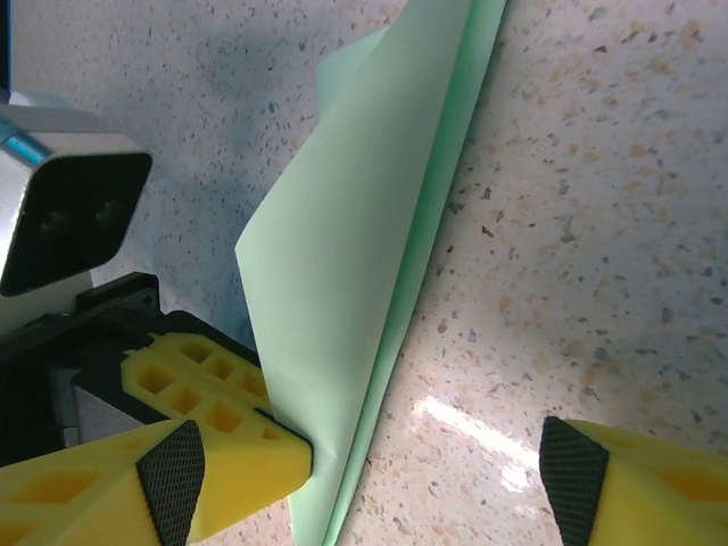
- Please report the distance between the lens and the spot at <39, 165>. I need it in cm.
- Maybe 10.3 cm.
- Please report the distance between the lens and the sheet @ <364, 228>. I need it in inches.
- Around 4.5 in.
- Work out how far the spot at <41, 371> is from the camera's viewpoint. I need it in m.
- It's roughly 0.127 m from the lens.
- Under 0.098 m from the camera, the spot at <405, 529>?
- Nope.
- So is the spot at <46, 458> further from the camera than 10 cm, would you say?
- Nope.
